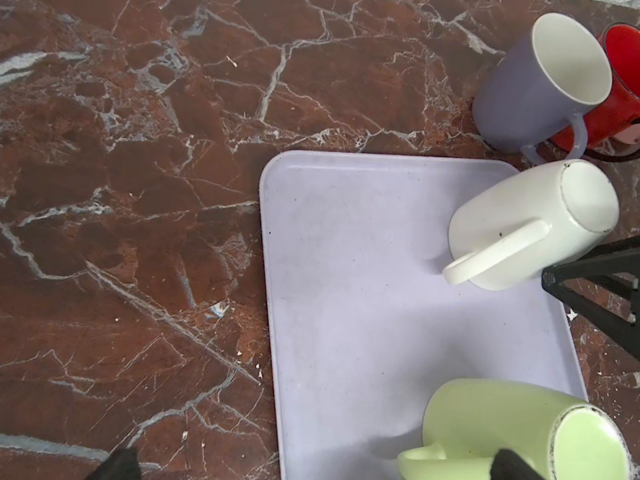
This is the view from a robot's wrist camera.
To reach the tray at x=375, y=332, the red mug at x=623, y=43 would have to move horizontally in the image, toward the left.
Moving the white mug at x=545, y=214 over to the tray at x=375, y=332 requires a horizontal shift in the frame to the left.
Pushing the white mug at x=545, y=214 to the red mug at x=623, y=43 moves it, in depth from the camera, farther
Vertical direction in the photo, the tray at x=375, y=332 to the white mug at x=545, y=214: up.
